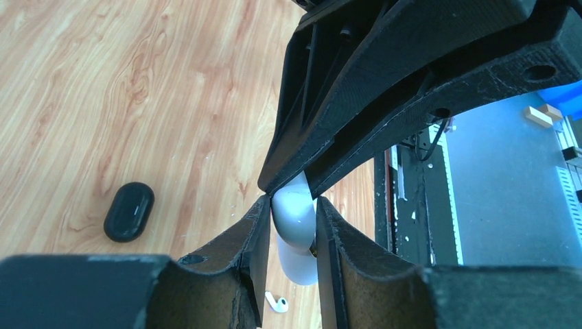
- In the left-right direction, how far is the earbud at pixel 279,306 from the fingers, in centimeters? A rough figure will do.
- left: 2 centimeters
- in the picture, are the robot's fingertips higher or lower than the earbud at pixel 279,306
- higher
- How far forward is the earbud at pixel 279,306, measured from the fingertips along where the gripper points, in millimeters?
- 11 millimeters
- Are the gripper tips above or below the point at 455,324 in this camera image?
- above
